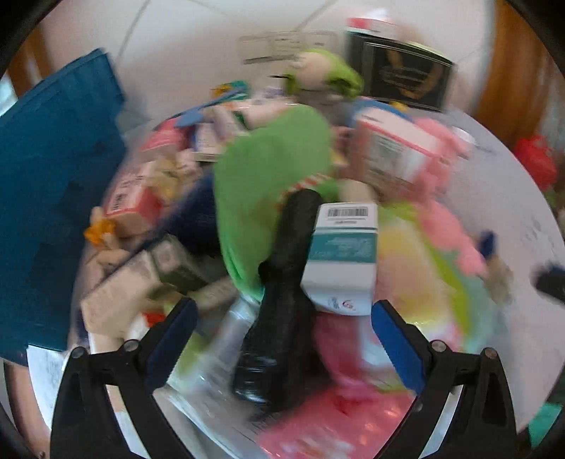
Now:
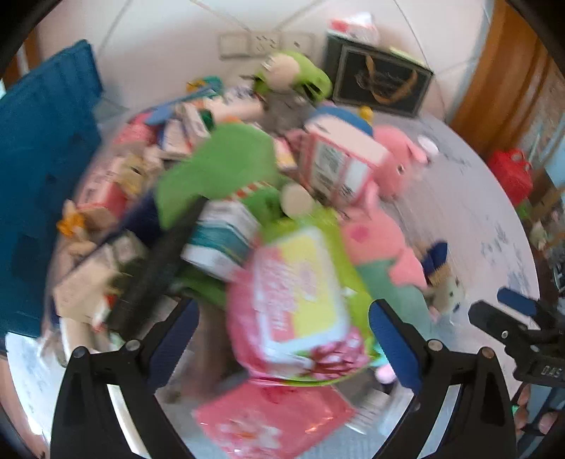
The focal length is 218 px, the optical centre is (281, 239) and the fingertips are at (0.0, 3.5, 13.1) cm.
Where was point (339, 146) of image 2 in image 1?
[394, 135]
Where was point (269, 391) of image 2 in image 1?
[345, 402]
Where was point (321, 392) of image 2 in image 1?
[398, 399]
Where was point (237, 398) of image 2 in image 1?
[309, 414]
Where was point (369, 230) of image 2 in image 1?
[432, 222]
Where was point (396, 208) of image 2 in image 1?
[444, 200]
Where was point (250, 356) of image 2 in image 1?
[343, 365]
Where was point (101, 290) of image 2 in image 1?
[139, 302]
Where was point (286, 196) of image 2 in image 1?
[348, 189]
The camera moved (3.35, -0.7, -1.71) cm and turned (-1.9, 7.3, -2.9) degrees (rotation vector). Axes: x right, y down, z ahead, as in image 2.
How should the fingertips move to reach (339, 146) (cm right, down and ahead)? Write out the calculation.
Match in image 1: (394, 135)
Lens distortion: too large to triangulate
Depth by eye ≈ 19.7 cm
Right of the camera ≈ 5.8 cm
Down from the camera ≈ -9.2 cm
Offset = (right, down, depth) − fingertips = (5.8, -9.2, 19.7) − (0.0, 3.5, 13.1) = (5.8, -12.7, 6.6) cm
Between the fingers? no
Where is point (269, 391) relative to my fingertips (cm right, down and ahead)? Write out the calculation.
Match in image 1: (345, 402)
Lens distortion: too large to triangulate
Depth by eye ≈ 14.5 cm
Right of the camera ≈ -1.0 cm
Down from the camera ≈ 12.3 cm
Offset = (right, down, depth) − fingertips = (-1.0, 12.3, 14.5) − (0.0, 3.5, 13.1) = (-1.0, 8.8, 1.4) cm
Between the fingers? no
